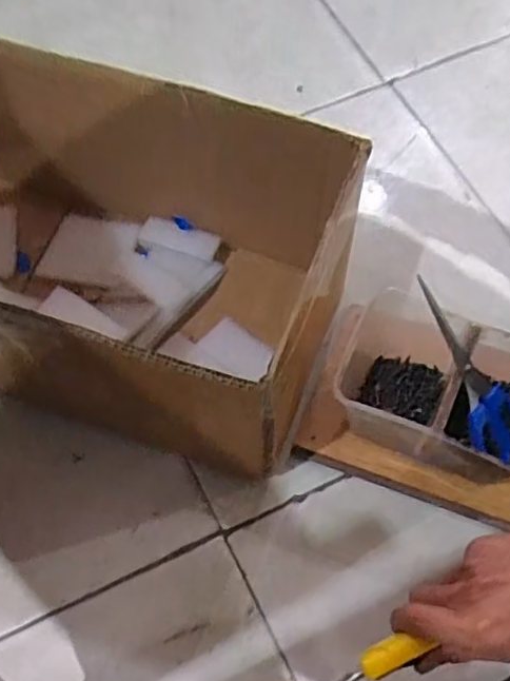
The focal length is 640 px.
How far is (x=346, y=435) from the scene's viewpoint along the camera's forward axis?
1.854 feet

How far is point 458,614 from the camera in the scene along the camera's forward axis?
14.01 inches

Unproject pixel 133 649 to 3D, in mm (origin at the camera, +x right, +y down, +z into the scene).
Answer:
(-97, 246, 470)

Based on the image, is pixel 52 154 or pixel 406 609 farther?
pixel 52 154

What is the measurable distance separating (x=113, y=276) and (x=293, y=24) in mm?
448

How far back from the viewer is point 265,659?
47.1 cm

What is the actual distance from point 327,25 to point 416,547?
2.159 feet

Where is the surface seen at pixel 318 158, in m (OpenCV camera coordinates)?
(0.051, -0.138, 0.553)

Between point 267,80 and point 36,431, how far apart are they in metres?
0.494

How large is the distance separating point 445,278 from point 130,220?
0.327 m

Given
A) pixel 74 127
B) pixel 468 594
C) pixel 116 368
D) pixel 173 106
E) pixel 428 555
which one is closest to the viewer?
pixel 468 594

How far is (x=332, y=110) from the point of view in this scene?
780 millimetres

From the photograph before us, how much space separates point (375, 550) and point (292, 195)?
317mm

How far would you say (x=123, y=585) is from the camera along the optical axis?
0.501m

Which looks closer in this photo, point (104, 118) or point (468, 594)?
point (468, 594)

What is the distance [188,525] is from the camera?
53.5 cm

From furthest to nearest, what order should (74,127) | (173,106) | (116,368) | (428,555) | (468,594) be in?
(74,127) > (173,106) > (428,555) > (116,368) > (468,594)

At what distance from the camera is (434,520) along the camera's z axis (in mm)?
529

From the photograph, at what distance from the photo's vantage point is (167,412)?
492 mm

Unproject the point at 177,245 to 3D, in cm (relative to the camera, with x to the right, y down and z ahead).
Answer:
(-7.6, -8.6, 65.4)

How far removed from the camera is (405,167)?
74.4cm

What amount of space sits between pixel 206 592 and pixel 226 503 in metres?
0.079

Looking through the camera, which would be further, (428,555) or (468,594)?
(428,555)
